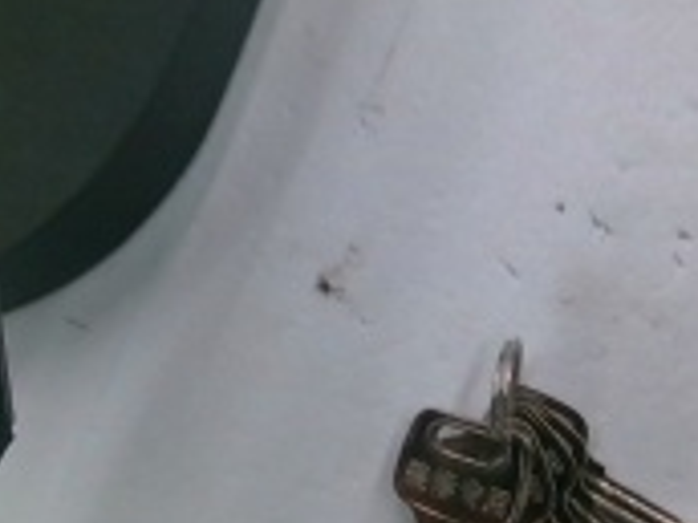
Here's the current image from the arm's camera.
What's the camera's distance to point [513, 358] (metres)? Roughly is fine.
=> 0.17m.
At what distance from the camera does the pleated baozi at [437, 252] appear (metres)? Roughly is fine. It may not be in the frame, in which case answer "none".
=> none
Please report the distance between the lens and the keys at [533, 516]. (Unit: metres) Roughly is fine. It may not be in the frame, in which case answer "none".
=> 0.17m.
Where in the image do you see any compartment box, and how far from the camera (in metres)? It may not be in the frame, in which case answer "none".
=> none
